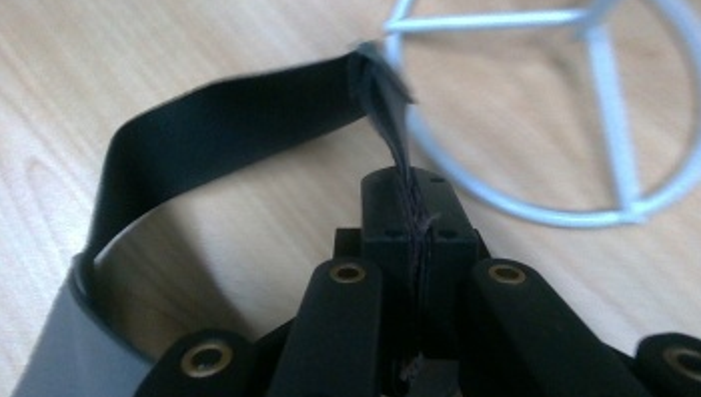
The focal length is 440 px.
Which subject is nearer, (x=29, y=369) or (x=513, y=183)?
(x=29, y=369)

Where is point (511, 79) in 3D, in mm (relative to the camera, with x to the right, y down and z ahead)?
(66, -48, 174)

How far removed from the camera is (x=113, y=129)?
6.29 inches

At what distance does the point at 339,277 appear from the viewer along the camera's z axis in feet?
0.242

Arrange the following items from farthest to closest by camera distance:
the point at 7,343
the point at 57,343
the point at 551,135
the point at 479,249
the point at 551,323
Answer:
the point at 551,135 → the point at 7,343 → the point at 57,343 → the point at 479,249 → the point at 551,323

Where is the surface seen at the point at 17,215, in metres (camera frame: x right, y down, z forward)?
(-0.113, 0.006, 0.149)

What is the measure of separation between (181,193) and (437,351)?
0.354 feet

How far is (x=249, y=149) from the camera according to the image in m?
0.155

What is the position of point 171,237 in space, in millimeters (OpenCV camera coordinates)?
(-61, 13, 150)

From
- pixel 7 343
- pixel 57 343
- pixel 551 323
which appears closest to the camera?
pixel 551 323

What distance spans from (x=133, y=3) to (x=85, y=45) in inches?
1.01

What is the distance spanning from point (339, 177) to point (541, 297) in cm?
10.0

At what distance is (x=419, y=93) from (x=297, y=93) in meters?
0.050

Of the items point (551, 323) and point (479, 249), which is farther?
point (479, 249)

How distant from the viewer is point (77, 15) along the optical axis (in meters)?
0.172

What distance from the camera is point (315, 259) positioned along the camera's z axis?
0.493 feet

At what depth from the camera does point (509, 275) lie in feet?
0.247

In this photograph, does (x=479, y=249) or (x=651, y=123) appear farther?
(x=651, y=123)

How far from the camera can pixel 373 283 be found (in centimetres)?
7.2

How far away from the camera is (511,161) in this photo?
164mm

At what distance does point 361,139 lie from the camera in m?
0.164

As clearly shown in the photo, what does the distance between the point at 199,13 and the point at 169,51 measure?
0.021 m
